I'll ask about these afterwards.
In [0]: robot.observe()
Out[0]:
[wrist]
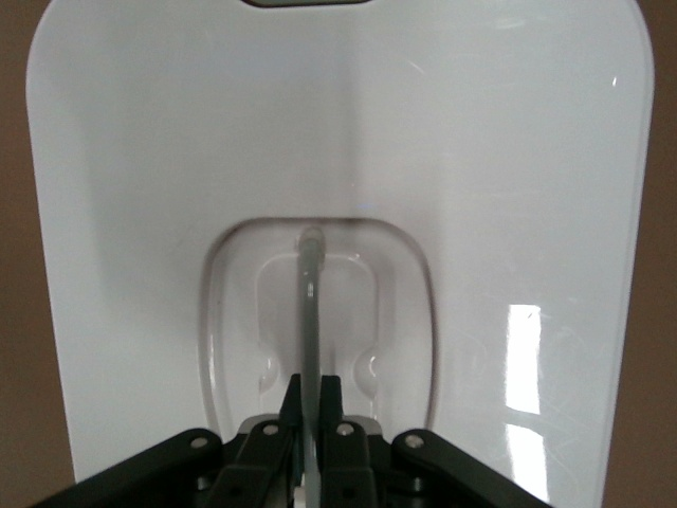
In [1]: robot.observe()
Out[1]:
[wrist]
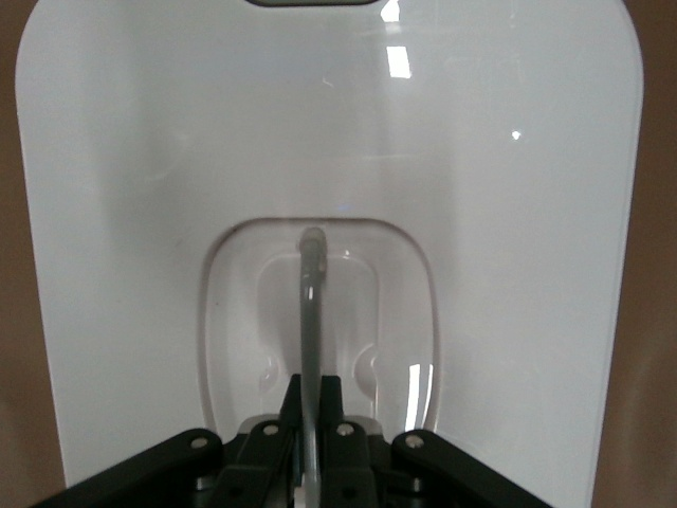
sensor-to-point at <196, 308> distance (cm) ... 16.7
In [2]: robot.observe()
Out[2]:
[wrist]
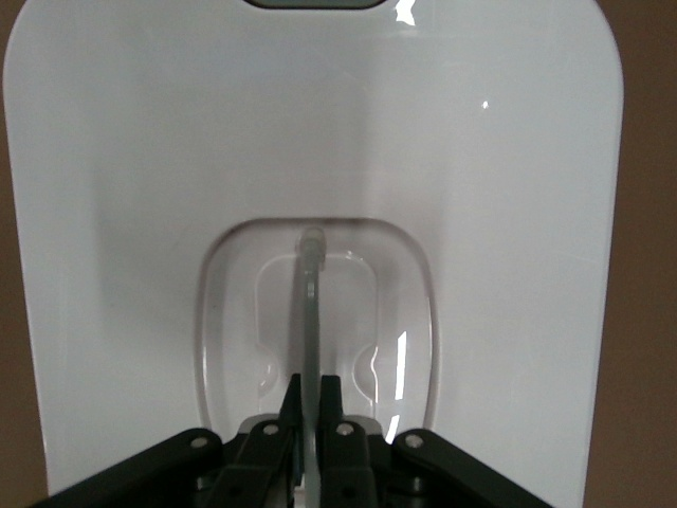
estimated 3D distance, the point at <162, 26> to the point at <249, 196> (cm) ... 6.5
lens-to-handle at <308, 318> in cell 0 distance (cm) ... 17.6
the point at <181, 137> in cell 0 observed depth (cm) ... 17.5
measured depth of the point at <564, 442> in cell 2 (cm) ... 17.3
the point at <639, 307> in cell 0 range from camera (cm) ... 18.4
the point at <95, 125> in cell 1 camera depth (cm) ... 15.1
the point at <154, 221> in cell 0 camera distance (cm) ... 18.4
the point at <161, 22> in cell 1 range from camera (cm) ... 14.2
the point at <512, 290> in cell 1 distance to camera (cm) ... 16.2
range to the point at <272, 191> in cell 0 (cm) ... 17.6
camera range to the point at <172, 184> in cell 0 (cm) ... 18.0
